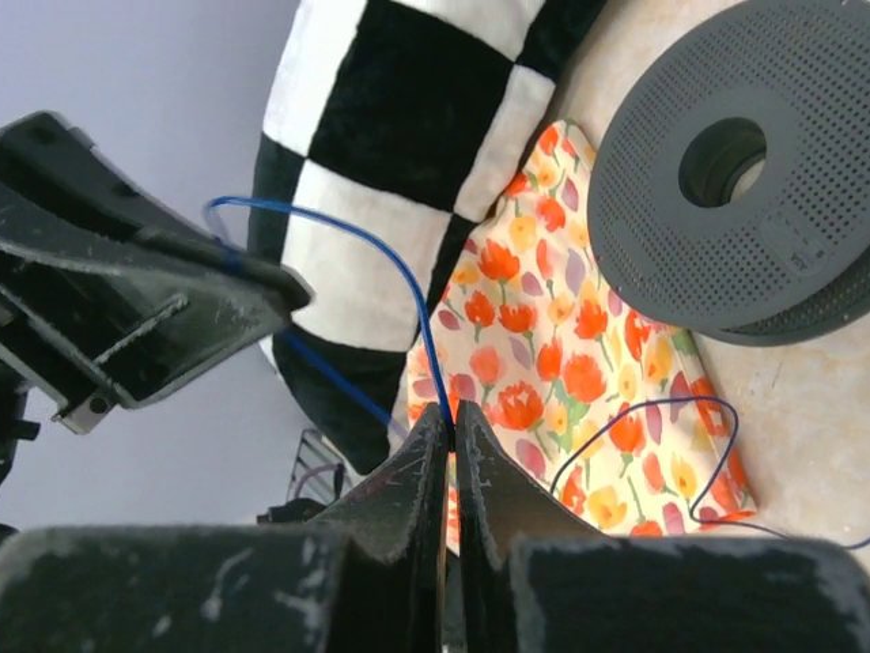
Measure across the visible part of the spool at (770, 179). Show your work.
True span ≈ 20.5 cm
Endpoints: (676, 42), (863, 313)
Span in the image = sqrt((863 - 676)^2 + (313 - 42)^2) = 329 px
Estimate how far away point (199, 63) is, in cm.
72.7
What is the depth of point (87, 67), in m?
0.662
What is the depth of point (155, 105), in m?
0.708
